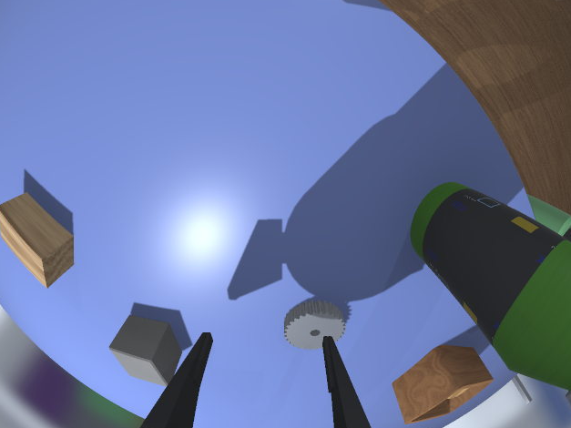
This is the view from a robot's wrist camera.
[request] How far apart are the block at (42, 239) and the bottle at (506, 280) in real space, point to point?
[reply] Roughly 0.257m.
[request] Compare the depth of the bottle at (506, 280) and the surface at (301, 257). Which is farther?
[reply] The surface at (301, 257).
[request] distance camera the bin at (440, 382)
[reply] Roughly 0.140m.
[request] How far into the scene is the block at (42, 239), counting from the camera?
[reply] Roughly 0.098m.
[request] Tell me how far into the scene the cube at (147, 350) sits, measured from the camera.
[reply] Roughly 0.120m.
